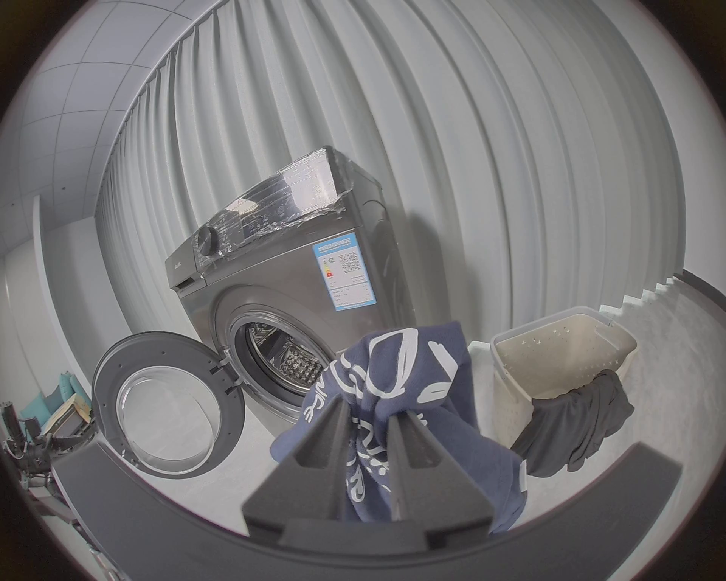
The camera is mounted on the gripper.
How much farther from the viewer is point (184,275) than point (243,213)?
The gap is 9.7 centimetres.
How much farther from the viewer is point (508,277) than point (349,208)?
The gap is 45.4 centimetres.
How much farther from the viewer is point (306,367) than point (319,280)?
The gap is 36.2 centimetres.
